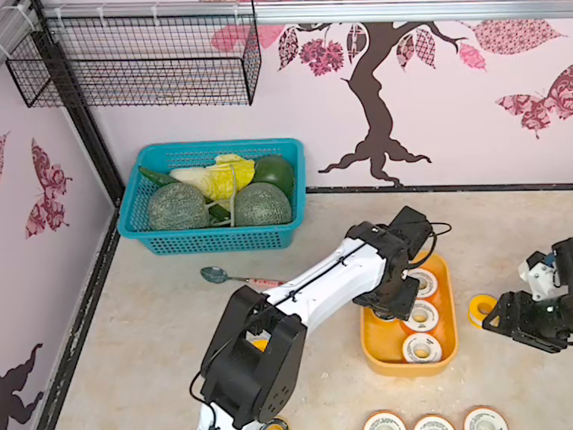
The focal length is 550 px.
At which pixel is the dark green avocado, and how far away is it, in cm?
(267, 168), 114.9 cm
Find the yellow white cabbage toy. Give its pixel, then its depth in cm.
(221, 180), 112.8 cm
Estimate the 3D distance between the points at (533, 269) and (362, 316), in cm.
29.4
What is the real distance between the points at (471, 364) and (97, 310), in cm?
70.1
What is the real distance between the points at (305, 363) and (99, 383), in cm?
35.8
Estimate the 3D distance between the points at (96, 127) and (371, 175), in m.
0.59
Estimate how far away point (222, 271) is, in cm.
108.0
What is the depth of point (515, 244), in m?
1.15
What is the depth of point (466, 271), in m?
1.11
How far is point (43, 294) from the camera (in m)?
0.97
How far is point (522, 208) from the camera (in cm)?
120.4
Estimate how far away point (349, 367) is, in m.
0.96
